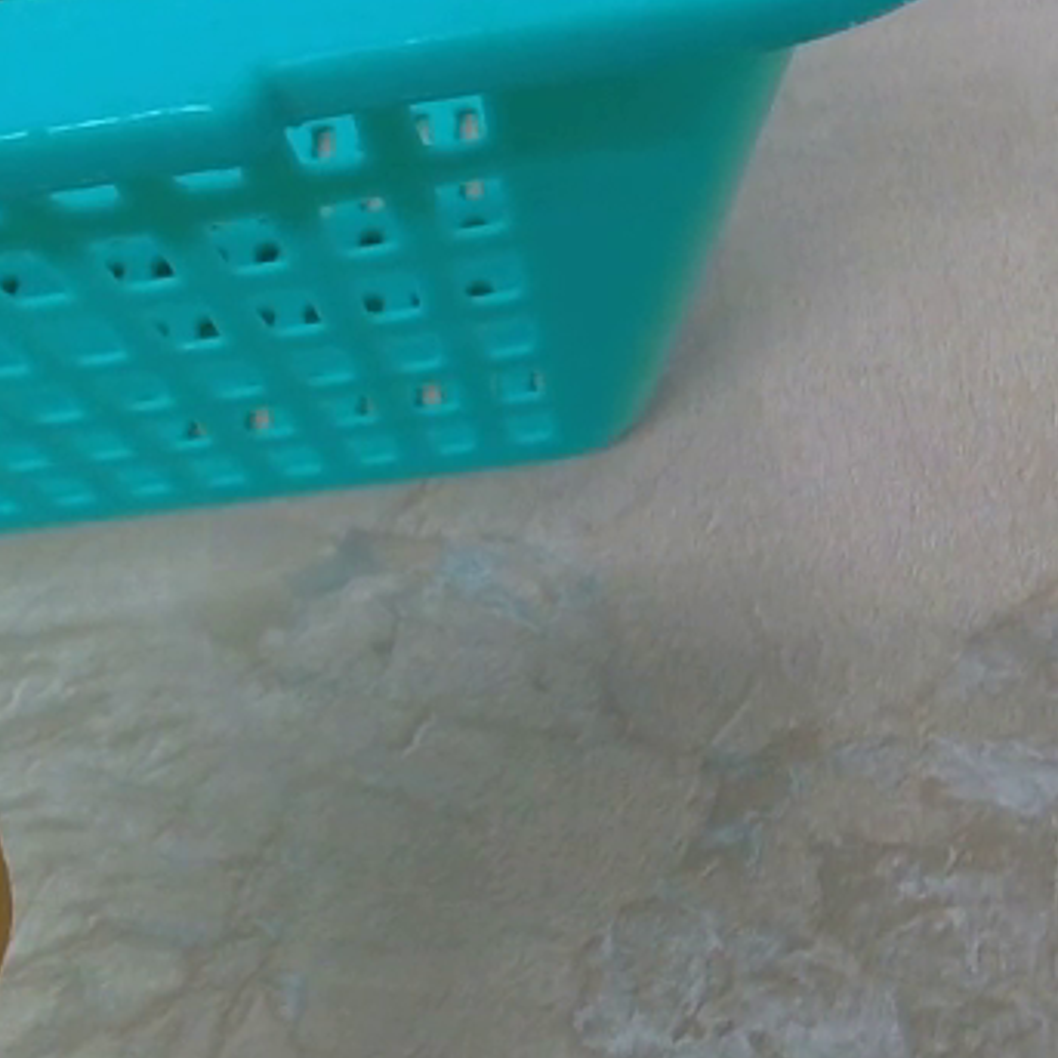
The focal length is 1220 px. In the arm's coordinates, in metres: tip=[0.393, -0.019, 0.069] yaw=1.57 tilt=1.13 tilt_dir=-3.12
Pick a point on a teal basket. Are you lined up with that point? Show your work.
Teal basket: pixel (186, 90)
Spot straight below the gripper: (636, 1018)
Error right in the image ~ -0.025 m
Error up in the image ~ 0.033 m
Image right, in the arm's axes = (cos(yaw), sin(yaw)) = (cos(1.57), sin(1.57)) = (0.001, 1.000)
Image up, in the arm's axes = (-sin(yaw), cos(yaw)) = (-1.000, 0.001)
Move = error right * image right + error up * image up = -0.025 * (0.001, 1.000) + 0.033 * (-1.000, 0.001) = (-0.033, -0.025) m
Goal = tip + move = (0.393, -0.019) + (-0.033, -0.025) = (0.360, -0.044) m
Length of the move = sqrt((-0.033)**2 + (-0.025)**2) = 0.041 m
Lined up (within 0.02 m)? 0.041 >= 0.02, so no
